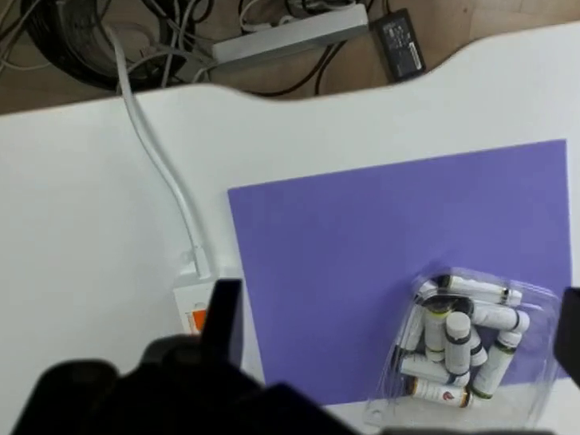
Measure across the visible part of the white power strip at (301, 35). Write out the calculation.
Actual span ≈ 31.1 cm
Edge pixels: (214, 59), (367, 18)
Apparent span = √((367 - 214)² + (59 - 18)²) = 158 px
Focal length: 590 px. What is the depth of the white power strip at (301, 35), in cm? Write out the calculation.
Depth = focal length · actual span / apparent span = 590 · 31.1 / 158 = 116.1 cm
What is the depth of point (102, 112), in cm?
55.6
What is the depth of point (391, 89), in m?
0.541
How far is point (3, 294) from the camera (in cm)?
62.0
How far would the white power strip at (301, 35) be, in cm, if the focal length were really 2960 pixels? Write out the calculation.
Depth = focal length · actual span / apparent span = 2960 · 31.1 / 158 = 582.6 cm
